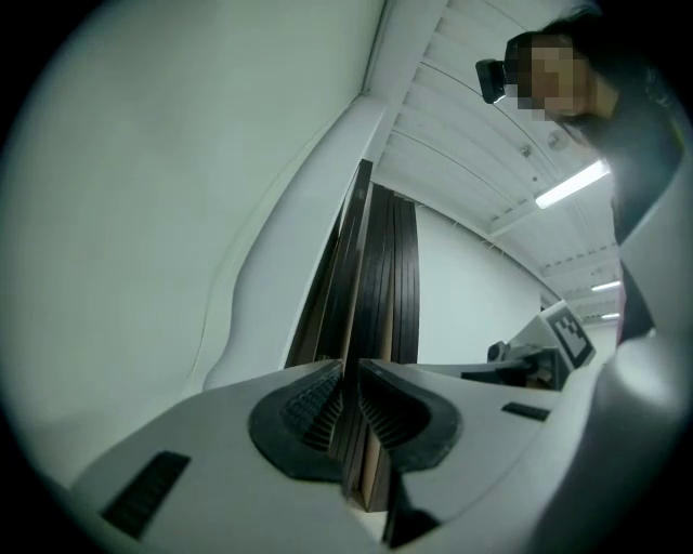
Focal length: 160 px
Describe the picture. A fisheye view from a gripper shows its black-padded jaws in front of tall dark panels leaning by a white wall, with a person at the upper right under a white ceiling with lights.
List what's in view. Gripper jaws, dark panels, person, white walls, ceiling lights
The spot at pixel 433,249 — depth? 2.00 meters
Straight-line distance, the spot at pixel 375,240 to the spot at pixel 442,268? 1.61 meters
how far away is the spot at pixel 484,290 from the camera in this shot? 2.02 meters
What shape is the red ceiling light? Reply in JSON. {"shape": "long and straight", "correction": "the ceiling light is white, not red"}
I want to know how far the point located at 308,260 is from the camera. 0.51 meters
